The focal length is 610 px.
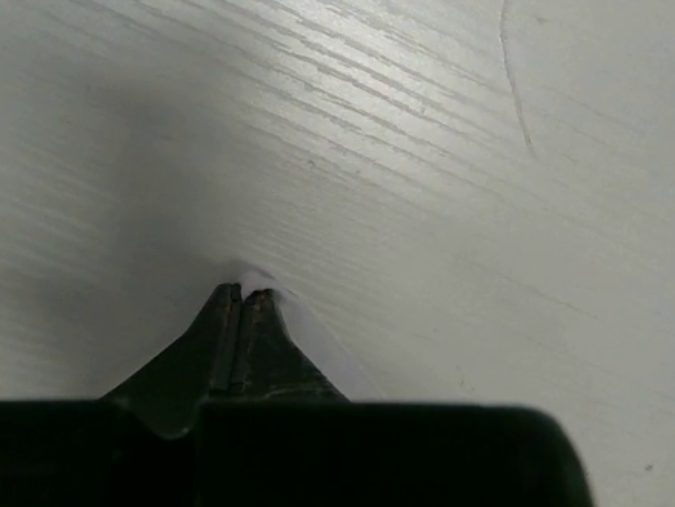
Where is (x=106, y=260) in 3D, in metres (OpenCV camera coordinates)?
(-0.055, 0.002, 0.139)

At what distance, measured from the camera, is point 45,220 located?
5.23 inches

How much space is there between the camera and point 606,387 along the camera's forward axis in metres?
0.178

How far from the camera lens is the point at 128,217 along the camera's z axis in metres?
0.137

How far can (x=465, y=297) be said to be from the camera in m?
0.161

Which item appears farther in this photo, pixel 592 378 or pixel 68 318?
pixel 592 378

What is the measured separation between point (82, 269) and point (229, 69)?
0.192ft

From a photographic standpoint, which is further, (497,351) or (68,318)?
(497,351)

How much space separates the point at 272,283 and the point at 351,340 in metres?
0.026

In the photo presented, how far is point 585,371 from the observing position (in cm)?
17.5

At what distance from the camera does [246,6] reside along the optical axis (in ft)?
0.420

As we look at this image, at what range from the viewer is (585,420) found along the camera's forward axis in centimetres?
18.0

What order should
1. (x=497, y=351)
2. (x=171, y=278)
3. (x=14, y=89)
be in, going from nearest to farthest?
1. (x=14, y=89)
2. (x=171, y=278)
3. (x=497, y=351)

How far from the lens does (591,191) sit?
0.519 feet

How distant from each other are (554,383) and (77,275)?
0.426ft

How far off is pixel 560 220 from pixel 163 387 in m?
0.114

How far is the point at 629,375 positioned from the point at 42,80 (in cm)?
17.1

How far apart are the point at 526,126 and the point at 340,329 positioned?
2.65 inches

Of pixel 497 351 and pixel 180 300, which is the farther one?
pixel 497 351

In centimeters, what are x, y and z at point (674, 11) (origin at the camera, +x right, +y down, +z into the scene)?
(7.8, -5.7, 14.8)

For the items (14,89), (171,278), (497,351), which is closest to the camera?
(14,89)

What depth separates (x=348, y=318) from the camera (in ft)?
0.512

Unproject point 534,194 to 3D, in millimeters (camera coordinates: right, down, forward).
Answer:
(48, -15, 155)
